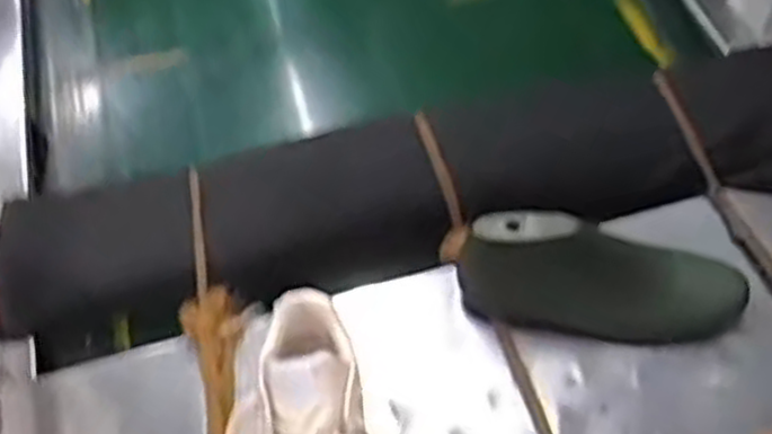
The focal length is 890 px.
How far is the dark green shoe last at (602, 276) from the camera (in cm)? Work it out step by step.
Endpoints: (457, 256), (747, 304)
Actual size ≈ 25.0 cm
Size in the image = √((747 − 457)² + (304 − 256)²) = 294 px
Distance from the camera = focal length × actual size / size in the image = 890 × 25.0 / 294 = 75.7 cm
